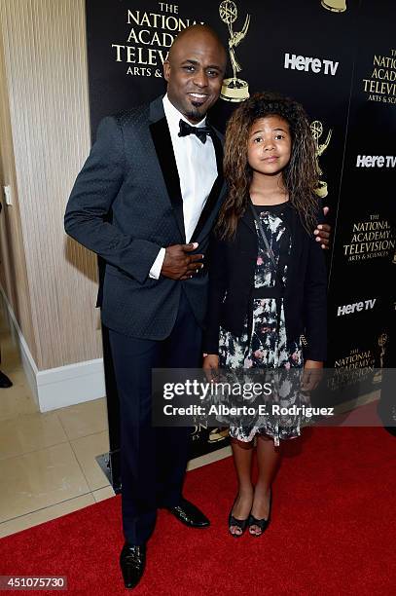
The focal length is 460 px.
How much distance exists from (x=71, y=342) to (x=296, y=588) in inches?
74.4

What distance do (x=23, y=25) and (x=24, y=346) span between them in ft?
6.75

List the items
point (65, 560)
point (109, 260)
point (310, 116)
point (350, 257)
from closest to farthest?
point (109, 260), point (65, 560), point (310, 116), point (350, 257)

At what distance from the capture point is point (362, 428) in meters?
2.83

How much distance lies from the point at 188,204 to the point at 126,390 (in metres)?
0.73

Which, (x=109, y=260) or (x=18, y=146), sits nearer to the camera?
(x=109, y=260)

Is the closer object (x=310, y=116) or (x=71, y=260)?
(x=310, y=116)

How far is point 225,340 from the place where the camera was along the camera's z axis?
184 cm

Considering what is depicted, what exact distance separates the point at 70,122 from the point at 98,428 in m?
1.79

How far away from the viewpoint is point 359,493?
2.29m

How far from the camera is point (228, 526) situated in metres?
2.07

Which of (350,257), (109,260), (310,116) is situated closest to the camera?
(109,260)

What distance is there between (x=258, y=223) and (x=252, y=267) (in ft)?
0.53

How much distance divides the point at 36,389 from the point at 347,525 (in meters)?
1.98

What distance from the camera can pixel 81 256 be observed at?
2832mm

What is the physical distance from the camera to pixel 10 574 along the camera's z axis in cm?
181

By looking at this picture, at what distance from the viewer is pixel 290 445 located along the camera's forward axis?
8.67ft

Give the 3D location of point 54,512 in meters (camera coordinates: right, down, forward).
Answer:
(-0.67, 1.00, 2.14)

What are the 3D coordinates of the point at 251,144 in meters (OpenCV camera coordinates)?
(0.19, -0.54, 1.62)

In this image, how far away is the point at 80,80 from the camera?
2.46m

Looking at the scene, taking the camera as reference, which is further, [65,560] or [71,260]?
[71,260]

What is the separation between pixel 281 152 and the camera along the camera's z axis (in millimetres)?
1597

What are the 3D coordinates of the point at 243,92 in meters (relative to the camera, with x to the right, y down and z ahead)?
(0.21, -0.92, 2.06)
